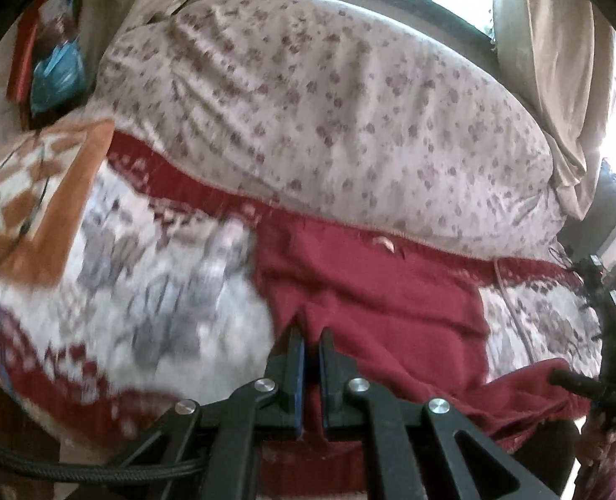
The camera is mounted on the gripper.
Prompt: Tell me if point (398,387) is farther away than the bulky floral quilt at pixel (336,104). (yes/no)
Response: no

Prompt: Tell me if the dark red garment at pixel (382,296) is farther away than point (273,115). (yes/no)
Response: no

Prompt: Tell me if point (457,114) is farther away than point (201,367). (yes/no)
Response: yes

